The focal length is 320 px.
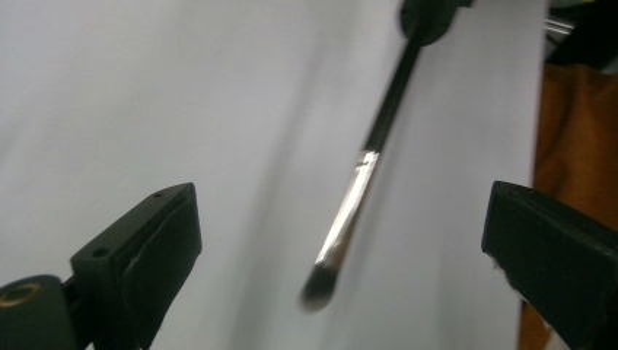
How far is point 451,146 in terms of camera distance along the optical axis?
7.31 inches

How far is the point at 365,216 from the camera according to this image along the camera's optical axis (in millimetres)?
169

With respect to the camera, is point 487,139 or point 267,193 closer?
point 267,193

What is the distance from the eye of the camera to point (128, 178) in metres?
0.164

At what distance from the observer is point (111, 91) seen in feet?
0.585

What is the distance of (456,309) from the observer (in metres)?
0.158

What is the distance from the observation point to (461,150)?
0.185m

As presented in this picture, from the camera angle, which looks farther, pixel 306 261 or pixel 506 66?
pixel 506 66

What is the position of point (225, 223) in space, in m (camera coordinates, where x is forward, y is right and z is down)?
(0.161, -0.043, 0.025)

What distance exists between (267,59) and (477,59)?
138 mm

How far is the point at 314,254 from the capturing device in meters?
0.160

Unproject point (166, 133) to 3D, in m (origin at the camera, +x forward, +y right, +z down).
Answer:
(0.173, -0.079, -0.023)

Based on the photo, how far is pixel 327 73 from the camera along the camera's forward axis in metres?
0.195

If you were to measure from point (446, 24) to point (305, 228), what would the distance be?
116 mm

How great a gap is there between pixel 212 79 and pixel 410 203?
0.134 m

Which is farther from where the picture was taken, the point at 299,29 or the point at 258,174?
the point at 299,29

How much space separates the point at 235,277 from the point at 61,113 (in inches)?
5.18

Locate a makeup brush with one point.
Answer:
(365, 175)
